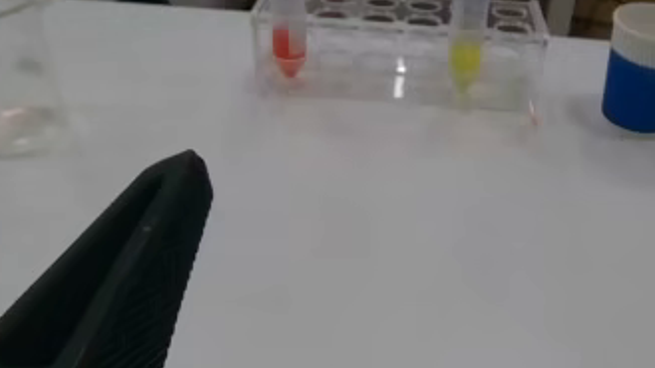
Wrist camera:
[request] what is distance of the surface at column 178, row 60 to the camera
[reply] ~0.630 m
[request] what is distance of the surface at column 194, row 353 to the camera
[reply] ~0.356 m
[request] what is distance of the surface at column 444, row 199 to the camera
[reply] ~0.455 m
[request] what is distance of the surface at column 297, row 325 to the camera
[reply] ~0.368 m
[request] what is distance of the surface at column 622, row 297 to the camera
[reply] ~0.374 m
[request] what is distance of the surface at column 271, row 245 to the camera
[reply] ~0.423 m
